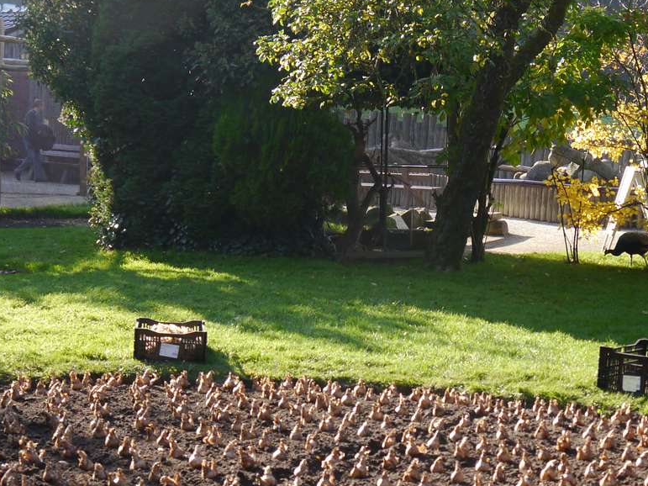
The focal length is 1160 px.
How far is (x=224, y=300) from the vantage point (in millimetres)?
11074

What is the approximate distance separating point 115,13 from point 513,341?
7624mm

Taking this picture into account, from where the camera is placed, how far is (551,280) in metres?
13.6

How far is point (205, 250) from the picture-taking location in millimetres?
14693

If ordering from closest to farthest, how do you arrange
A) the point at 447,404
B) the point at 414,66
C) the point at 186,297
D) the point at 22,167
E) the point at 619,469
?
1. the point at 619,469
2. the point at 447,404
3. the point at 186,297
4. the point at 414,66
5. the point at 22,167

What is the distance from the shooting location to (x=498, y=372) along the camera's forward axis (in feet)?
27.2

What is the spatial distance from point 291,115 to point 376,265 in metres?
2.11

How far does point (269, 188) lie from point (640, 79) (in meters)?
4.74

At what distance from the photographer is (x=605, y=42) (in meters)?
13.8

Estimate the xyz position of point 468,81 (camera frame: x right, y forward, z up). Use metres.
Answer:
(1.65, 13.28, 1.85)

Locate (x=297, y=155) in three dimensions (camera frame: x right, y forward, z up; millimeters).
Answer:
(-298, 14075, 1045)

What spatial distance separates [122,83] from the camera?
14.6 m

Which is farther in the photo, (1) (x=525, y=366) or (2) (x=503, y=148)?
(2) (x=503, y=148)

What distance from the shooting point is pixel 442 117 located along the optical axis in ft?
48.6

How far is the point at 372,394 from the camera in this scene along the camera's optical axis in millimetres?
7735

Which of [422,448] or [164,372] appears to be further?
[164,372]

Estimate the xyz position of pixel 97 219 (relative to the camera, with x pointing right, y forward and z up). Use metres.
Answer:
(-2.84, 15.22, 0.29)

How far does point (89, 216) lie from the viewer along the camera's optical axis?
17013mm

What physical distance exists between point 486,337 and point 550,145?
6.00 m

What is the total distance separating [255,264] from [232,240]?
0.96m

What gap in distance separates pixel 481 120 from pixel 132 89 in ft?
14.3

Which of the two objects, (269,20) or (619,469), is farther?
(269,20)

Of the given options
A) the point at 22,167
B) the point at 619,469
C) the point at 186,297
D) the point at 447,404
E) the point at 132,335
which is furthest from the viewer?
the point at 22,167
